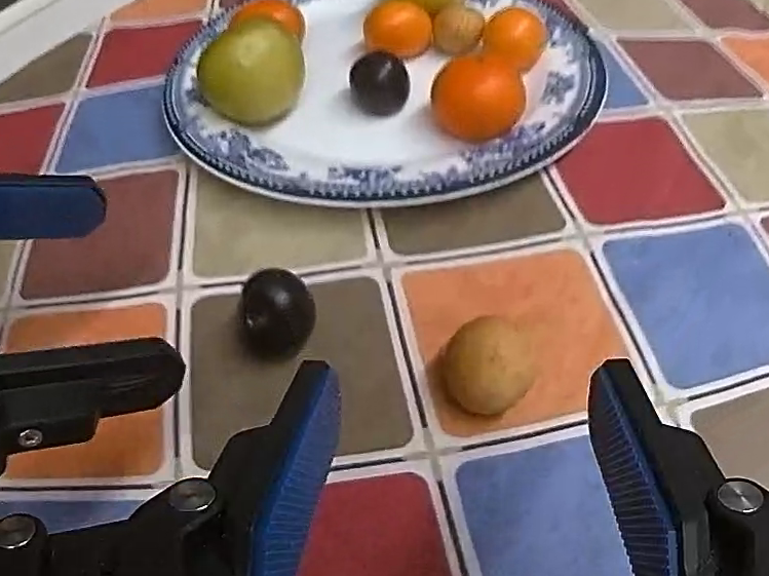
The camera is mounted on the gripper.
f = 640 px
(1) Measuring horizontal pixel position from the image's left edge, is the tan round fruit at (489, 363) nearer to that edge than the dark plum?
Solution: No
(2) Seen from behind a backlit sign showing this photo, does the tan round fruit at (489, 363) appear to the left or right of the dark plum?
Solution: Left
